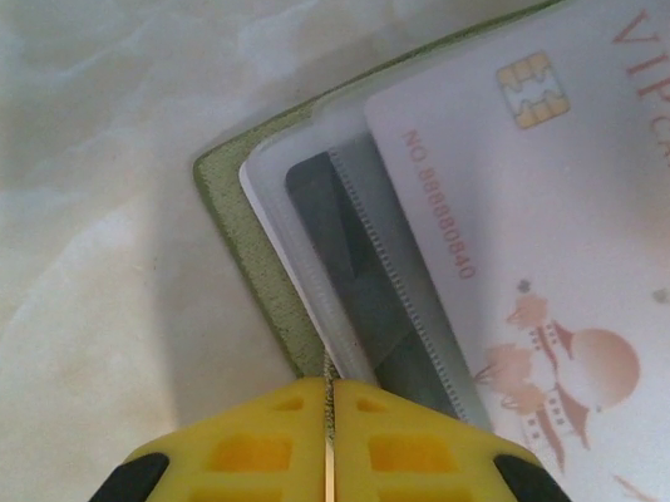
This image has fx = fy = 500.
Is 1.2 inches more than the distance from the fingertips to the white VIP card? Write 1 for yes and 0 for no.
0
